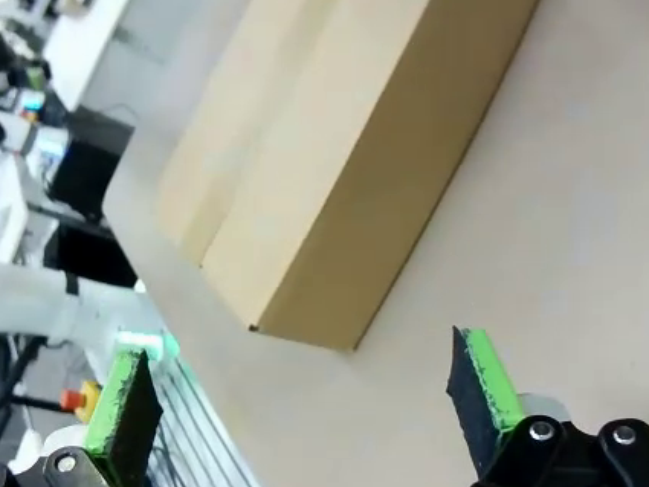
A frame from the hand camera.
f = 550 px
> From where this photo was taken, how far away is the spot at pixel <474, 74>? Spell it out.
thirty-nine centimetres
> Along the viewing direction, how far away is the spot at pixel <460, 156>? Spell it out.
forty-two centimetres
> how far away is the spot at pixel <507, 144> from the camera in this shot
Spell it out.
thirty-nine centimetres
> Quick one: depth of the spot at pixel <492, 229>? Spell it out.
thirty-nine centimetres
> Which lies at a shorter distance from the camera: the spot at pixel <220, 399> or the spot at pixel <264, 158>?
the spot at pixel <264, 158>
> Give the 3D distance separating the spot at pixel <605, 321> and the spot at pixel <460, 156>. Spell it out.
seventeen centimetres
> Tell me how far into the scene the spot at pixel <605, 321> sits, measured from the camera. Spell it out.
thirty-one centimetres
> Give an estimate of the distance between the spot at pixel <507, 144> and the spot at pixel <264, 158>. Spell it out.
eighteen centimetres
